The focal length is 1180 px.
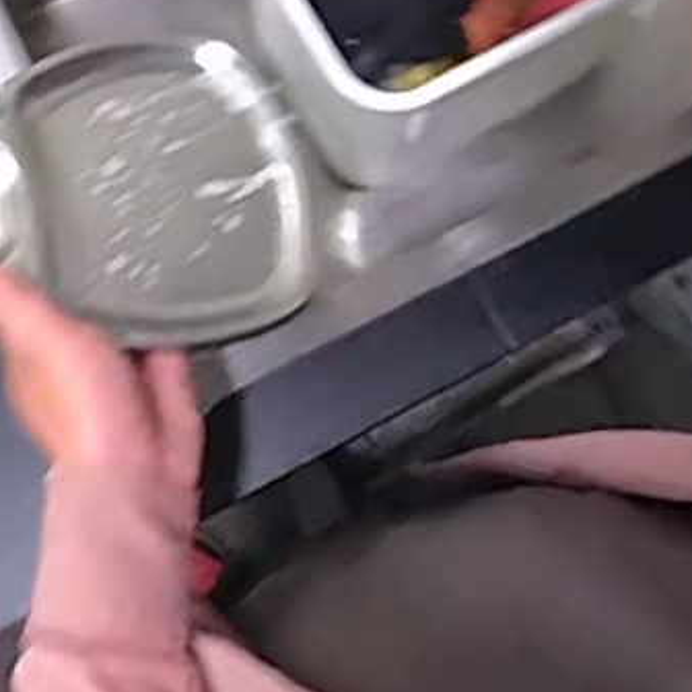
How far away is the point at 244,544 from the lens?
1471 mm

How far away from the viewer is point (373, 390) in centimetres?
66.1

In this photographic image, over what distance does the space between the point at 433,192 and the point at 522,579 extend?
52.5 centimetres

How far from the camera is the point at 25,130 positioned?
0.530 m

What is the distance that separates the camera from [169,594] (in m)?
0.479

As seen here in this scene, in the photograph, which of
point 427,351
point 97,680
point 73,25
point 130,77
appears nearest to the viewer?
point 97,680

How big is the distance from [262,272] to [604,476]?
182mm

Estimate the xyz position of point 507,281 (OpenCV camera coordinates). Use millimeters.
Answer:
(91, -38, 680)

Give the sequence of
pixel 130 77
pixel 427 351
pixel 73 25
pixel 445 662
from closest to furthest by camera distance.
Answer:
1. pixel 445 662
2. pixel 130 77
3. pixel 427 351
4. pixel 73 25

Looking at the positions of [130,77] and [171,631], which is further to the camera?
[130,77]

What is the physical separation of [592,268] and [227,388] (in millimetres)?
223

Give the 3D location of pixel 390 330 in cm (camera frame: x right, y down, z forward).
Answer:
(2.4, -1.0, 66.9)

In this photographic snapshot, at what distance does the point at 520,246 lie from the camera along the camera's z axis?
0.672m

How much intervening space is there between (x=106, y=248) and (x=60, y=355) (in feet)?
0.229

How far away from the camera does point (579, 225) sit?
0.692 meters

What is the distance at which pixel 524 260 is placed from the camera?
0.683 meters

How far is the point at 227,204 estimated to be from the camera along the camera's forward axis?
1.839 ft

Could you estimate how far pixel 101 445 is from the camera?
0.479m

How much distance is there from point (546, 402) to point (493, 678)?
110.6cm

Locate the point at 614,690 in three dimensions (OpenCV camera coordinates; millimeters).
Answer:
(63, 81, 302)

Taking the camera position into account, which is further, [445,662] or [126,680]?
[126,680]

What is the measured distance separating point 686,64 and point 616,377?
0.564 m
